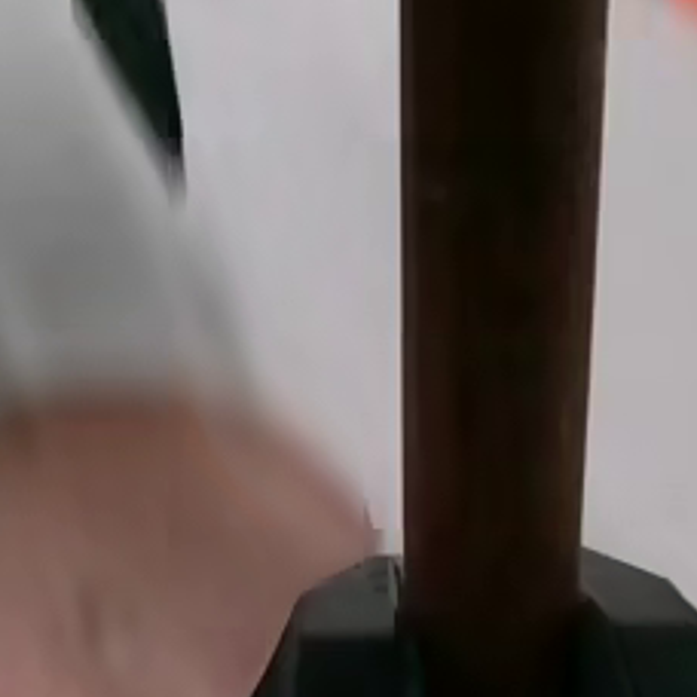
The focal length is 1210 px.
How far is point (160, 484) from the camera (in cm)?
30.5
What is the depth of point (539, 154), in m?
0.072
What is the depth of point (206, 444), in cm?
31.4
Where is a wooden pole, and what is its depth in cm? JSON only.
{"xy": [508, 206], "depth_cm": 7.3}
